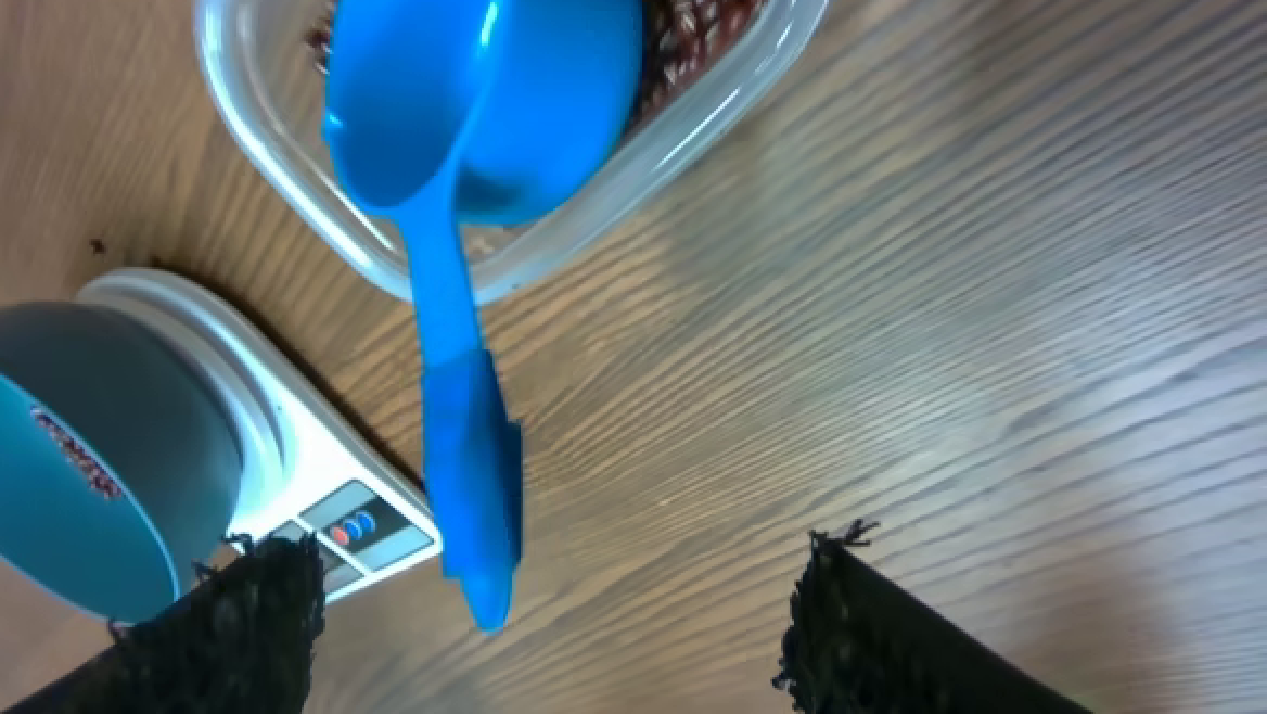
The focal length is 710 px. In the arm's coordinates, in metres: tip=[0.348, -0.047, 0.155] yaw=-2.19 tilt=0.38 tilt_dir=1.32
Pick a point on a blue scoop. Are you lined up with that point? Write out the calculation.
Blue scoop: at (458, 37)
Going straight down, the gripper lands at: (750, 168)
Error right in the picture ≈ -0.079 m
Error up in the picture ≈ 0.042 m
Picture right, in the arm's axes = (cos(yaw), sin(yaw)) = (cos(-2.19), sin(-2.19)) = (-0.580, -0.814)
Picture up, in the arm's axes = (-sin(yaw), cos(yaw)) = (0.814, -0.580)
Move = error right * picture right + error up * picture up = -0.079 * (-0.580, -0.814) + 0.042 * (0.814, -0.580) = (0.080, 0.040) m
New position = tip + move = (0.348, -0.047) + (0.080, 0.040) = (0.428, -0.007) m
Length of the move = sqrt(0.080^2 + 0.040^2) = 0.089 m
Lined up (within 0.02 m)? 0.089 >= 0.02, so no
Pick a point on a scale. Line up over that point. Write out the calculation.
Scale: at (324, 487)
Going straight down, the gripper lands at: (750, 168)
Error right in the picture ≈ -0.188 m
Error up in the picture ≈ -0.186 m
Picture right, in the arm's axes = (cos(yaw), sin(yaw)) = (cos(-2.19), sin(-2.19)) = (-0.580, -0.814)
Picture up, in the arm's axes = (-sin(yaw), cos(yaw)) = (0.814, -0.580)
Move = error right * picture right + error up * picture up = -0.188 * (-0.580, -0.814) + (-0.186) * (0.814, -0.580) = (-0.042, 0.261) m
New position = tip + move = (0.348, -0.047) + (-0.042, 0.261) = (0.306, 0.214) m
Length of the move = sqrt((-0.042)^2 + 0.261^2) = 0.264 m
Lined up to begin with (within 0.02 m)? 0.264 >= 0.02, so no
